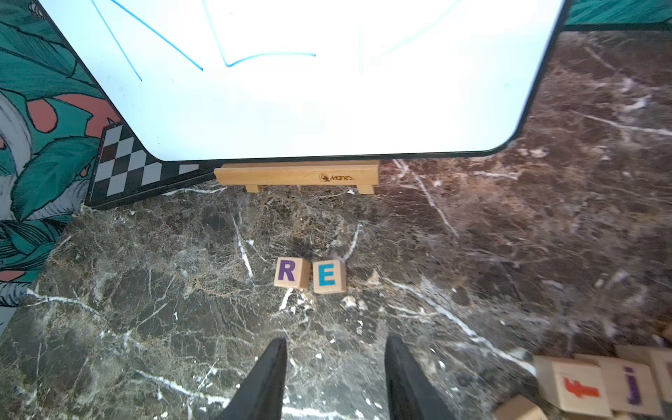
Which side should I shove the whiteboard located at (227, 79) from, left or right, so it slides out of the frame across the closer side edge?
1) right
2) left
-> 1) right
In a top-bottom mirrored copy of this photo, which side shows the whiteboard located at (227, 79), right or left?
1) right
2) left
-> 2) left
